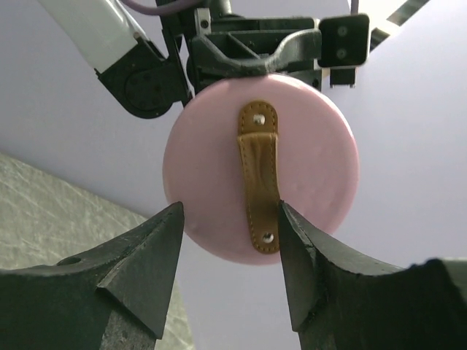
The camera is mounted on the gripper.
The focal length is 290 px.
the tan strap at (260, 179) left-right relation to gripper: right
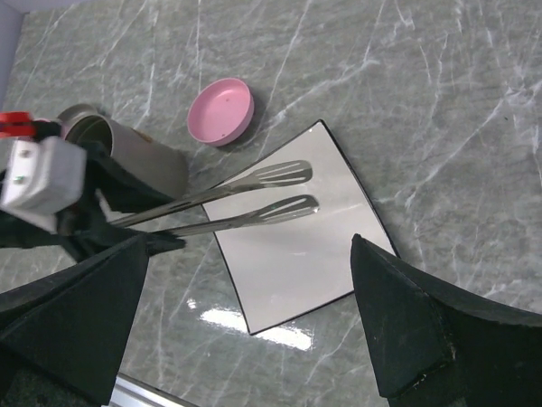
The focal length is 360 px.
the grey tub at (140, 156) left-right relation to gripper: left
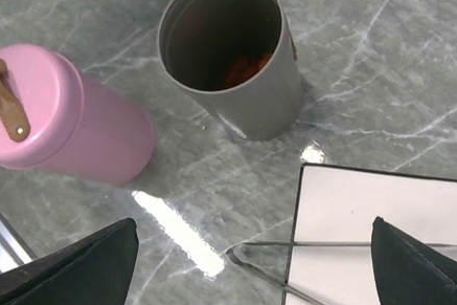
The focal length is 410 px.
the white plate at (405, 212) left-right relation to gripper: right
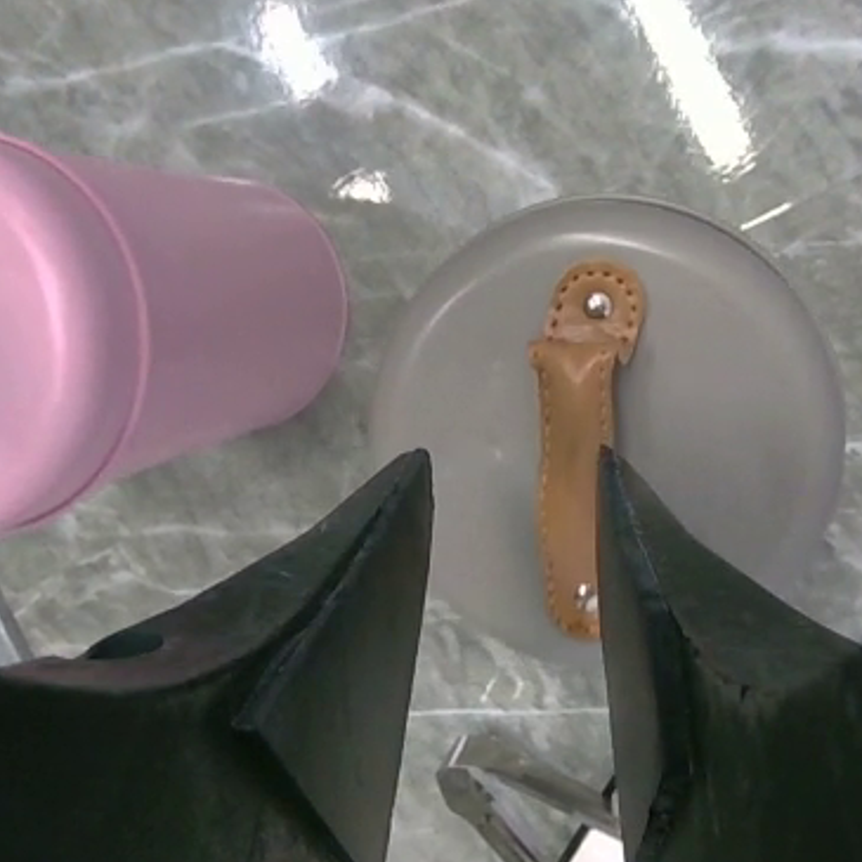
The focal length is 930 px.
the brown strap at (572, 447) left-right relation to gripper: right
